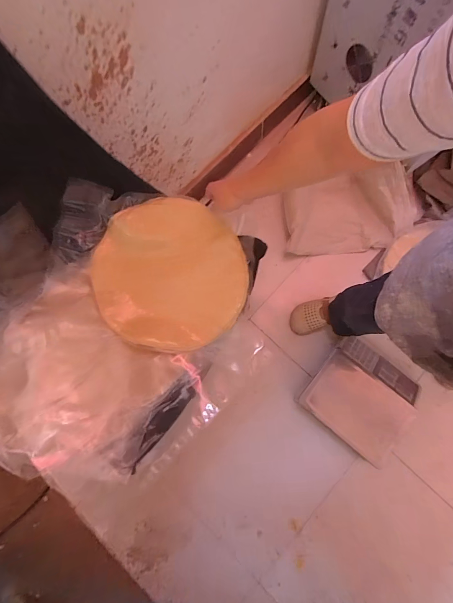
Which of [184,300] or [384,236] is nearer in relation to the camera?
[184,300]

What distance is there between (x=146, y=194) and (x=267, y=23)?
690 mm

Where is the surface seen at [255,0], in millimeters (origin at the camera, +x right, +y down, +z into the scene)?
(82, -823, 778)

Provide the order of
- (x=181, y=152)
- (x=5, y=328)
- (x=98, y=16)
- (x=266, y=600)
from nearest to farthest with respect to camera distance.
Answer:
(x=98, y=16) < (x=5, y=328) < (x=181, y=152) < (x=266, y=600)

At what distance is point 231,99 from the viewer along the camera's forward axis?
96.8 centimetres

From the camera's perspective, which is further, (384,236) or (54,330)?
(384,236)

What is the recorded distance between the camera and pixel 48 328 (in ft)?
2.256

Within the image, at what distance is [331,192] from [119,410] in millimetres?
985

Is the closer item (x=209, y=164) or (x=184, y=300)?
(x=184, y=300)

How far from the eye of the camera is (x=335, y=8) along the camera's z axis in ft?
2.915

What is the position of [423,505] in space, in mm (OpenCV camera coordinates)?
(674, 687, 1028)

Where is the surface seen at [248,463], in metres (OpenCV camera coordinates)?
(0.081, 0.539, 1.059)

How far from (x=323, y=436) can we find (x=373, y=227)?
790 millimetres

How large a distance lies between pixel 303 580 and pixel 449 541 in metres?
0.509

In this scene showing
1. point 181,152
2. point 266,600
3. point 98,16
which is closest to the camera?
point 98,16

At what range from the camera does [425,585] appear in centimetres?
99.9

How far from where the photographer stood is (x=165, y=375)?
74.5 cm

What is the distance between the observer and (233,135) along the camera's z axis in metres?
1.116

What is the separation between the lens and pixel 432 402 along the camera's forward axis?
3.345 ft

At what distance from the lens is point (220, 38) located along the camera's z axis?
753 mm

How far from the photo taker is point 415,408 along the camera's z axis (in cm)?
99.8

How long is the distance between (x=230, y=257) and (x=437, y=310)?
0.433 meters

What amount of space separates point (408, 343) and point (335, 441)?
1.781 feet
